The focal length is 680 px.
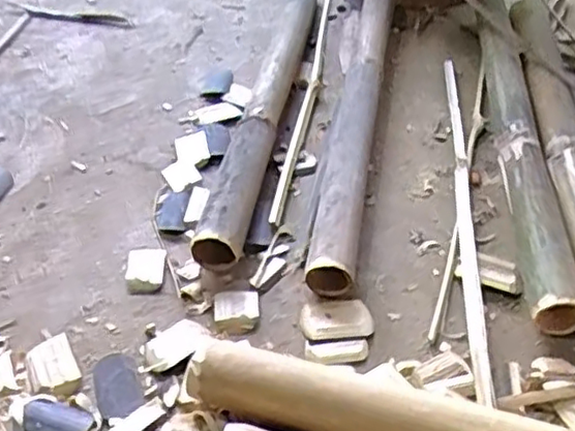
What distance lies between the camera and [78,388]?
599 millimetres

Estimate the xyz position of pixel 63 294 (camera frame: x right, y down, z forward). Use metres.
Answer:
(-0.228, 0.080, 0.681)

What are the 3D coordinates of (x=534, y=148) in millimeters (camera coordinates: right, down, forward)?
(284, -77, 800)

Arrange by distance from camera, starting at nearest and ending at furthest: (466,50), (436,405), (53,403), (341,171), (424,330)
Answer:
1. (436,405)
2. (53,403)
3. (424,330)
4. (341,171)
5. (466,50)

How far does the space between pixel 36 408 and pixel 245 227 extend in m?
0.268

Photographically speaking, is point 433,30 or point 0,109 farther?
point 433,30

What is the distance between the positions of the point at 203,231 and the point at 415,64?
0.490m

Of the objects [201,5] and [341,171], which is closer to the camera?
[341,171]

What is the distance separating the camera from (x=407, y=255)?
73.1 centimetres

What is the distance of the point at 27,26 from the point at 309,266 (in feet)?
2.126

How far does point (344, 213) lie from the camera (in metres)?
0.705

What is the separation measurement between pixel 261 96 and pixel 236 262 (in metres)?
0.252

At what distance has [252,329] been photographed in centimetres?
65.6

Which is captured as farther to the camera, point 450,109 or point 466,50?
point 466,50

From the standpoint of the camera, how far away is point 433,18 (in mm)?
1098

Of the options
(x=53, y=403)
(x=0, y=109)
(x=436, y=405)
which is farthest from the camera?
(x=0, y=109)

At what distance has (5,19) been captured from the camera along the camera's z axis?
105.3 centimetres

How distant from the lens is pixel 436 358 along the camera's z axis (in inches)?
24.77

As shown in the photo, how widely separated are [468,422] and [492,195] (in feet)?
1.173

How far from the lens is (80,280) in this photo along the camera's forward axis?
0.694 meters

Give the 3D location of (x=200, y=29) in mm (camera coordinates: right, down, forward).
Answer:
(-136, -289, 1058)

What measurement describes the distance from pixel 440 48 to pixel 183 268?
567 mm

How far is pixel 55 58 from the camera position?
99.5 centimetres
